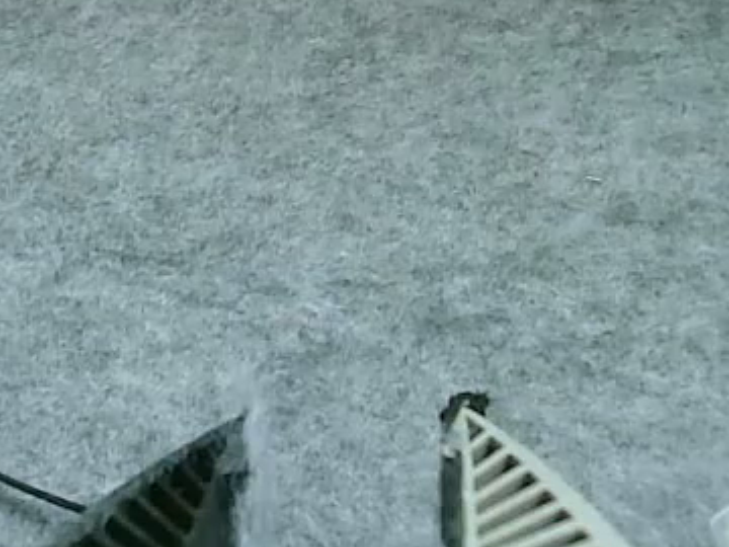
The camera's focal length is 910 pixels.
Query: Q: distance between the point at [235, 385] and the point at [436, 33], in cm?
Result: Approximately 10.7 centimeters.
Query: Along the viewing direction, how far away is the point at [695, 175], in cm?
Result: The depth is 20.3 centimeters.
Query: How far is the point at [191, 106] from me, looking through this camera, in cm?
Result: About 23.1 centimeters from the camera.
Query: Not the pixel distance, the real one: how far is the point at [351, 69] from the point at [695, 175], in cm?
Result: Somewhere around 8.4 centimeters.
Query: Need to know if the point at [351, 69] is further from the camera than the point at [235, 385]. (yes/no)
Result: Yes.
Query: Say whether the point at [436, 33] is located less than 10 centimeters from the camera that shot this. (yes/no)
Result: No.
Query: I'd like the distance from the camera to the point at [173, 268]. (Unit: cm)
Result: Looks like 20.3 centimeters.
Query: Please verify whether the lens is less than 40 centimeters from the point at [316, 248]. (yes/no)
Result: Yes.
